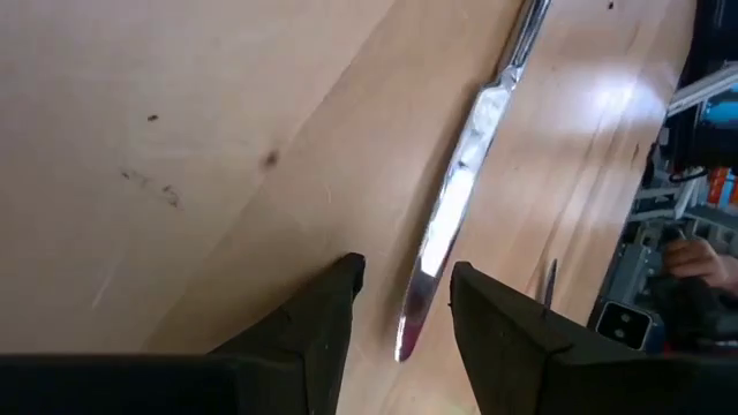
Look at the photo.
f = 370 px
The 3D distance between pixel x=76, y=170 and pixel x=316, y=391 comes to 5.4 cm.
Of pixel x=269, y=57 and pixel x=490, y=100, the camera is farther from pixel x=490, y=100.
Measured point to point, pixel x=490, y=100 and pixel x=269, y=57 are 8.5 cm apart.
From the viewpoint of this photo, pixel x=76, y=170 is 6.0 cm away.
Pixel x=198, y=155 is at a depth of 7.2 cm.
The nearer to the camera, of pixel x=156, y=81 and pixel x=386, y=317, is pixel x=156, y=81.
